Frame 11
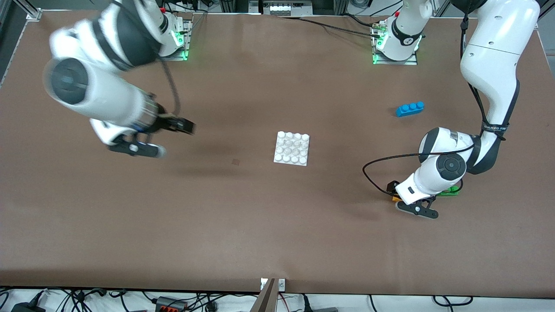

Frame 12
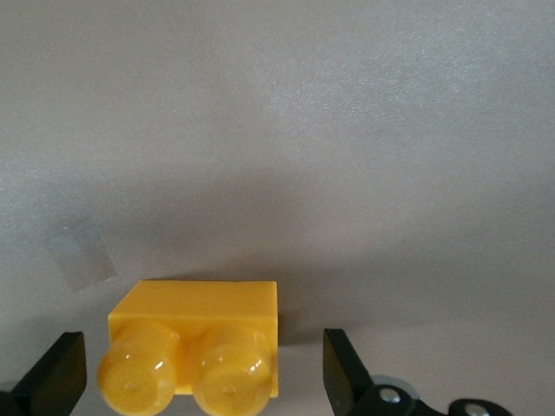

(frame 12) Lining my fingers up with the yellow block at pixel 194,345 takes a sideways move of 0.003 m left.
